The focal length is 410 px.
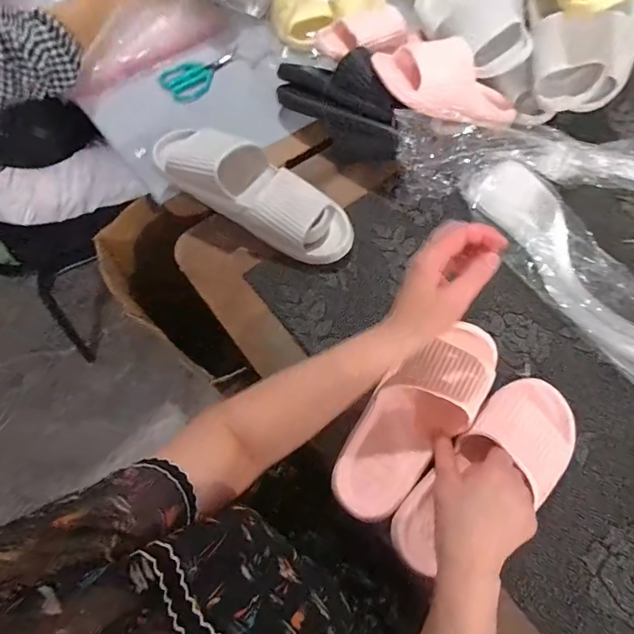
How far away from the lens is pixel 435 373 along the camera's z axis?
0.458m

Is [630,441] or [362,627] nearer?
[362,627]

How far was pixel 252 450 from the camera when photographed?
408mm

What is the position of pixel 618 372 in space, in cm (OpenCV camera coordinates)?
(37.9, 6.9, 51.2)

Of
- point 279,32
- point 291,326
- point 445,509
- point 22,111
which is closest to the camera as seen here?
point 445,509

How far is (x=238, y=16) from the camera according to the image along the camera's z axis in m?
0.728

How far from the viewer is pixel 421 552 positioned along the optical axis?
0.406 meters

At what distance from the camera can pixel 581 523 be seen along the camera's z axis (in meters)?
0.454

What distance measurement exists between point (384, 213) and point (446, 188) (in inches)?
3.69

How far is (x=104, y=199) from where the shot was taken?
0.878m

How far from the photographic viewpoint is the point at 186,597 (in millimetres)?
240

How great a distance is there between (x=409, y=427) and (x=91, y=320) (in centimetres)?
108.8

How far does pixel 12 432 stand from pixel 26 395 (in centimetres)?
10.4

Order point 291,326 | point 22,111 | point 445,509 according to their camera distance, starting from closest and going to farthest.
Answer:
point 445,509 < point 291,326 < point 22,111

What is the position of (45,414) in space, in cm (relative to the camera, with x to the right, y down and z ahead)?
(-79.2, 28.5, 118.7)

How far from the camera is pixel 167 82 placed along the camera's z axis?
706 mm

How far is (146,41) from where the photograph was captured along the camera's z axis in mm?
697

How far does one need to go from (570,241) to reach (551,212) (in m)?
0.050

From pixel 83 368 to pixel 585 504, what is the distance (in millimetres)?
1256

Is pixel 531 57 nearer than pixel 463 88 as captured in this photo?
No

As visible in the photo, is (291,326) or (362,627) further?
(291,326)

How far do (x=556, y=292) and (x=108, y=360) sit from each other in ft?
3.873

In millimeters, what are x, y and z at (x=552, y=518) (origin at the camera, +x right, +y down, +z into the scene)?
(265, 227, 457)
